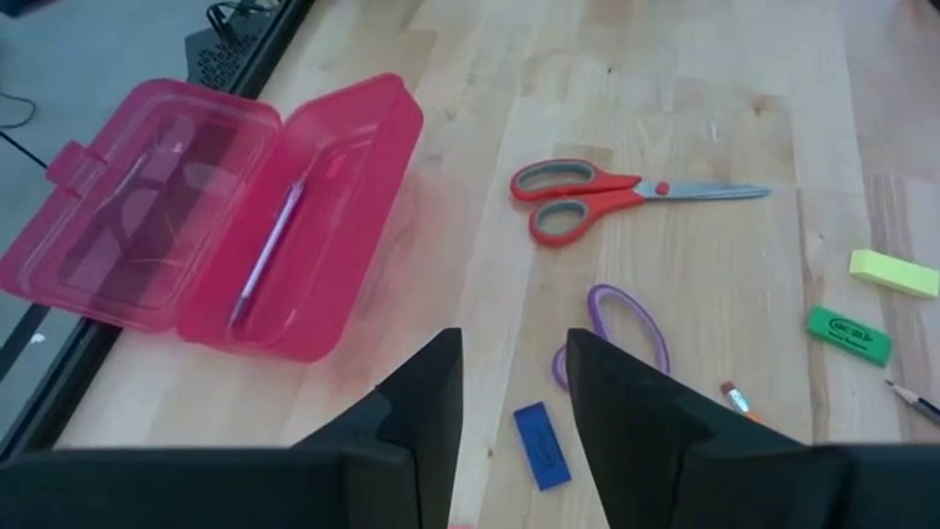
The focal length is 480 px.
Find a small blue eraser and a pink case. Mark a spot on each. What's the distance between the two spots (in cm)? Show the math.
Small blue eraser: pixel (544, 448), depth ≈ 29.0 cm
Pink case: pixel (135, 250), depth ≈ 37.7 cm
Offset in the image plane ≈ 33.7 cm
Depth offset = 37.7 - 29.0 = 8.7 cm
Distance = √(offset in the image plane² + depth offset²) = √(33.7² + 8.7²) = 34.8 cm
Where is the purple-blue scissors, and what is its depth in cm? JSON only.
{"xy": [602, 291], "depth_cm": 32.9}
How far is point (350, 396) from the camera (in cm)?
32.3
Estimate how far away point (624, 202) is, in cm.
36.1
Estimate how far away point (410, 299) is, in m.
0.352
